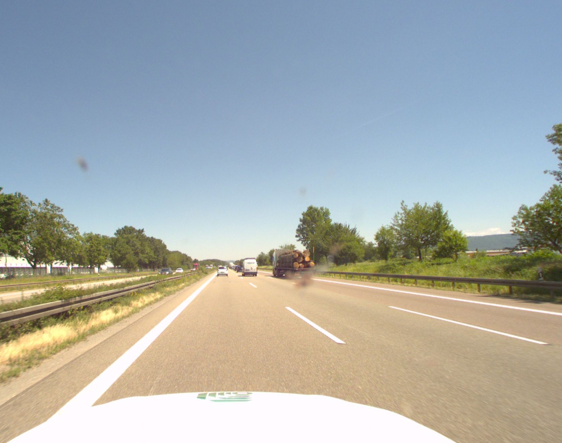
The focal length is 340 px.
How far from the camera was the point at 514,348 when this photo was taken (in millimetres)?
6673

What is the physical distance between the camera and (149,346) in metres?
5.95

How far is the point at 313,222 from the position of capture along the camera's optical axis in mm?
72103

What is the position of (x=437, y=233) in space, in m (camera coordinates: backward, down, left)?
(-37.62, 1.49, -15.19)

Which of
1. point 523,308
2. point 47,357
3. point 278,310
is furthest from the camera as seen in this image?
point 523,308

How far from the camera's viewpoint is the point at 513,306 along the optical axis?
13484 mm

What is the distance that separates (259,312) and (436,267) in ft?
78.8

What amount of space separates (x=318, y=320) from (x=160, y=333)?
4.30 m

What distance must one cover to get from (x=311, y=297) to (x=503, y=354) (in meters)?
10.4

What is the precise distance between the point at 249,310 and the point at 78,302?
17.9ft

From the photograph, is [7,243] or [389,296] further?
[7,243]

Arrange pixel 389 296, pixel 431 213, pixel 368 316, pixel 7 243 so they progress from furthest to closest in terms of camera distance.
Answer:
pixel 7 243 > pixel 431 213 > pixel 389 296 > pixel 368 316

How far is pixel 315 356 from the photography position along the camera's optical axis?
571 cm

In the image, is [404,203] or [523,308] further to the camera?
[404,203]

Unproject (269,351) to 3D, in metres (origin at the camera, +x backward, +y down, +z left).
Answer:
(-5.79, 2.25, 0.22)

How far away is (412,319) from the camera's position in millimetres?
9893

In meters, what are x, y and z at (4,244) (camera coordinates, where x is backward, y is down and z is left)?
(-44.17, 3.03, 41.09)

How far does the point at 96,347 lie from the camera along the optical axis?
577 cm

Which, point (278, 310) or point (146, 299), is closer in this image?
point (278, 310)

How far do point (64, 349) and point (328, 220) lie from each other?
225ft

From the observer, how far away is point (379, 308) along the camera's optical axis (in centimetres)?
1225

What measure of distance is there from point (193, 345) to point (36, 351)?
273cm

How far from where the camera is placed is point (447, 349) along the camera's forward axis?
6.43 meters
